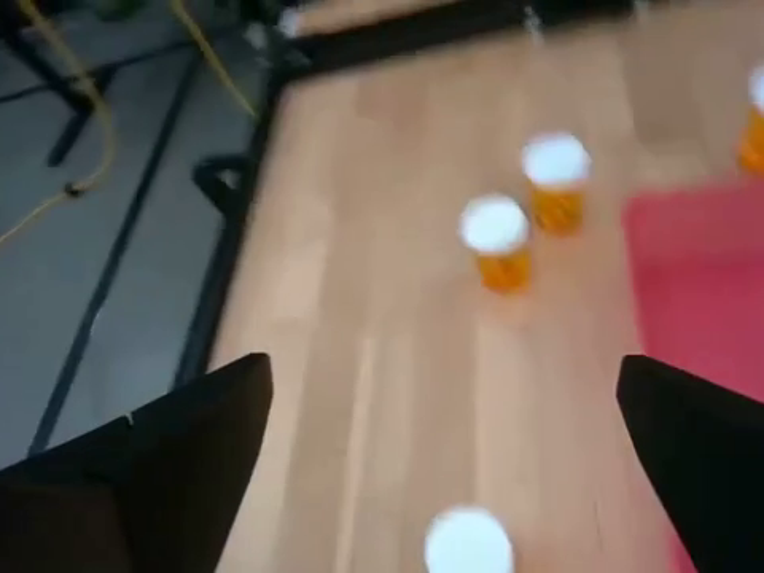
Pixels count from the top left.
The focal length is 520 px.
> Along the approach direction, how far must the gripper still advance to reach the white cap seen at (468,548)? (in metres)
~0.107 metres
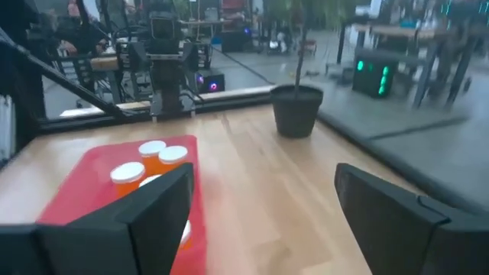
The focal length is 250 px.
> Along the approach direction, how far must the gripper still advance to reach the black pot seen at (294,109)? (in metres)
~0.414 metres
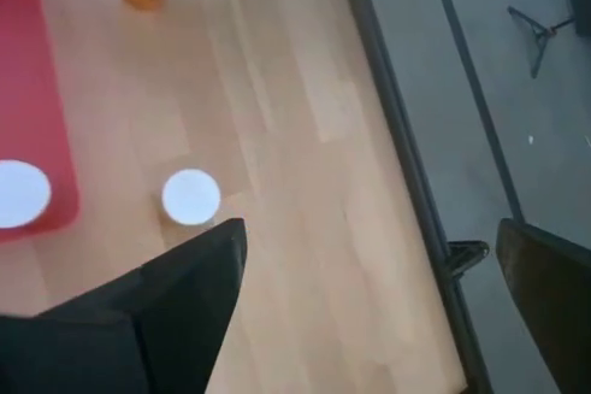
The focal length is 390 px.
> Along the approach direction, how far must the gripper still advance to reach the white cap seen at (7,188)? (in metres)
~0.141 metres
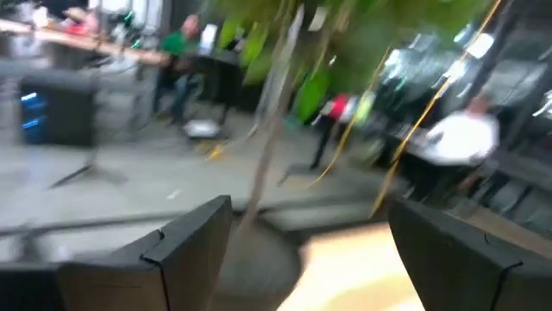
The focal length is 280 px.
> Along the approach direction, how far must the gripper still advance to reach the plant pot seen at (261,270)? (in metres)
~0.105 metres
